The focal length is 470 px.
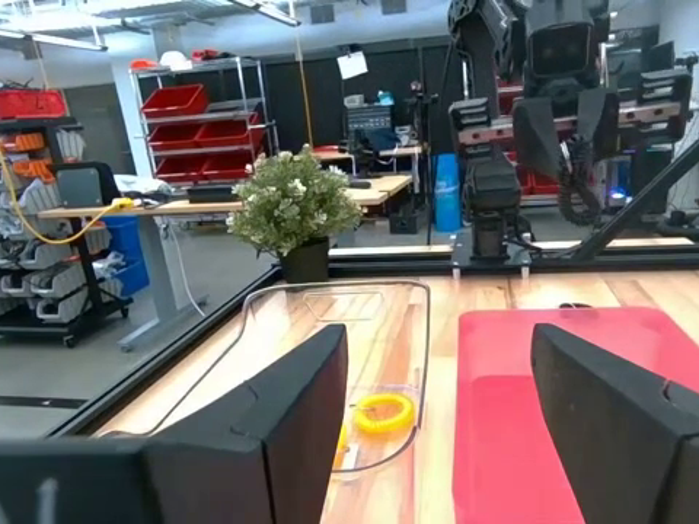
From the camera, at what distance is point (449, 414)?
16.48 inches

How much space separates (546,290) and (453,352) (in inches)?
9.05

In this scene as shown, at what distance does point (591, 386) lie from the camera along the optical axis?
0.076m

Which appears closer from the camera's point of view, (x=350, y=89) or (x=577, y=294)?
(x=577, y=294)

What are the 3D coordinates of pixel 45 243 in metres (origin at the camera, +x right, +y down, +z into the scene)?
(-1.722, -0.103, 2.876)

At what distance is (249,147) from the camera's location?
474.1 centimetres

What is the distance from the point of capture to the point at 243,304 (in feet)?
2.412

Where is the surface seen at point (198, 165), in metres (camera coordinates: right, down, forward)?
(-1.485, -0.965, 4.890)

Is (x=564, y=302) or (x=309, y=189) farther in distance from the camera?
(x=309, y=189)

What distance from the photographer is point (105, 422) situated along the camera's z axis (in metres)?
0.482

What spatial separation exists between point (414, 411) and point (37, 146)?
3.034 metres

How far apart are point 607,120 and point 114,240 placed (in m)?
3.626

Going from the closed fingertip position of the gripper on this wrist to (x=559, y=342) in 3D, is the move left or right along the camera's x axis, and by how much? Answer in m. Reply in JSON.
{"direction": "right", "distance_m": 0.020}

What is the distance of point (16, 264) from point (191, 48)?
3088 mm

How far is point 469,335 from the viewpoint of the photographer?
1.499ft

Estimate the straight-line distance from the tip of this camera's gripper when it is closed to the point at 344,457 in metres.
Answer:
0.307

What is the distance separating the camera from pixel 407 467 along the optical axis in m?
0.361

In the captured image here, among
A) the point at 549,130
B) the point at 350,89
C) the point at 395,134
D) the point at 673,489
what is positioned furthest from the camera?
the point at 350,89

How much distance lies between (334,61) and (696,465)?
5.043 meters

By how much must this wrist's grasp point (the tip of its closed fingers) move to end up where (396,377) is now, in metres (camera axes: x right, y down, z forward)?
(0.028, 0.101, 0.382)

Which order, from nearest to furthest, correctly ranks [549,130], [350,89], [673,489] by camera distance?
[673,489]
[549,130]
[350,89]

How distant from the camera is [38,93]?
9.386ft

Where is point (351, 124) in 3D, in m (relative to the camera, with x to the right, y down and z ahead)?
(0.032, -1.266, 4.375)

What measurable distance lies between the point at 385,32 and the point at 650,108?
477.8cm

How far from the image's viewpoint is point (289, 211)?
27.32 inches

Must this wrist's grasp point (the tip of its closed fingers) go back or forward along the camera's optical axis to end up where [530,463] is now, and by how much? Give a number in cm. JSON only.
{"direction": "forward", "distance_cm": 23.7}
